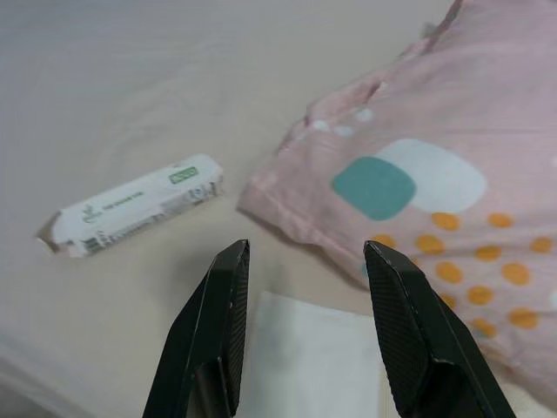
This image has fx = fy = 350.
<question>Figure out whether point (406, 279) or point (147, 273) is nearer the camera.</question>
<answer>Point (406, 279).</answer>
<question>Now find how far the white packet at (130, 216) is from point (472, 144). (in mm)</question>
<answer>277 millimeters.</answer>
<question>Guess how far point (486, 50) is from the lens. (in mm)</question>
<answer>310 millimeters.</answer>
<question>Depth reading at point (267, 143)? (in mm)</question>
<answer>380 millimeters.</answer>
